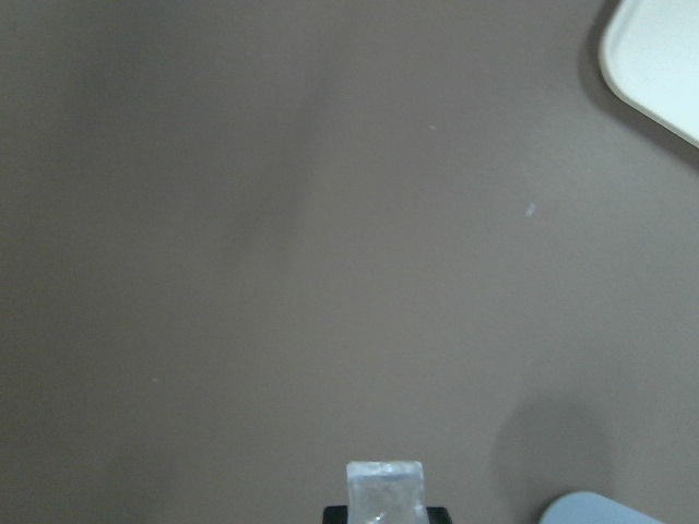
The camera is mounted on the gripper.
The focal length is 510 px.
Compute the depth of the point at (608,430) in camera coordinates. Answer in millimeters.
About 321 mm
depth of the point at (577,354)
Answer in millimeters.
About 319 mm
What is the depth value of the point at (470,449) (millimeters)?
About 308 mm
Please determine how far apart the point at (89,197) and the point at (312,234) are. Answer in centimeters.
About 12.5 cm
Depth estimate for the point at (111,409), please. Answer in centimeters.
About 27.9 cm
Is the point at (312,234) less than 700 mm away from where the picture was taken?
Yes
